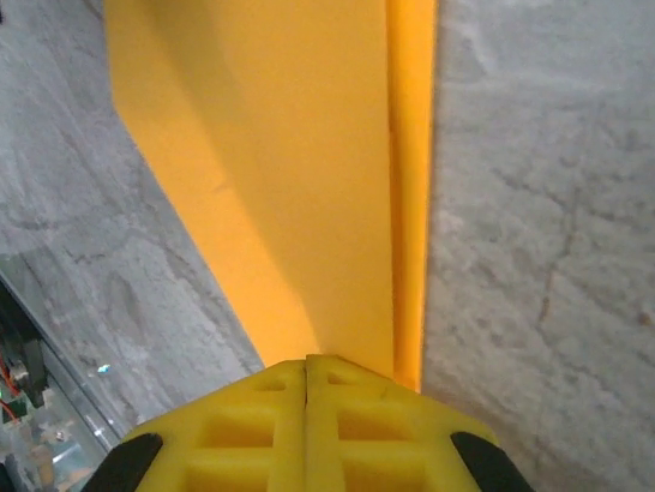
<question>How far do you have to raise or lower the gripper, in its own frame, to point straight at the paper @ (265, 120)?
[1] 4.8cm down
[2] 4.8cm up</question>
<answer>[2] 4.8cm up</answer>
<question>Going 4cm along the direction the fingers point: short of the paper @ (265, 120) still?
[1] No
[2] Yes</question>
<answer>[1] No</answer>
